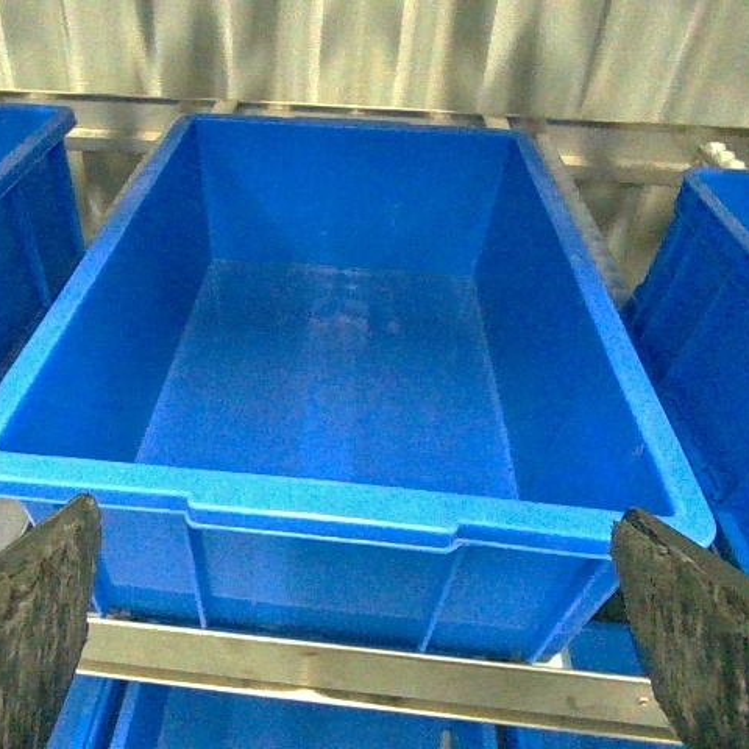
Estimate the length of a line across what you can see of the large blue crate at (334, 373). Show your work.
Physical size ~ 34.8 cm
Edges: (26, 349), (660, 409)
Apparent size = sqrt((660 - 26)**2 + (409 - 349)**2) = 637 px
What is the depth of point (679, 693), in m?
0.085
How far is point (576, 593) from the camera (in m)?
0.311
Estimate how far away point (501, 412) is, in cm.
55.7
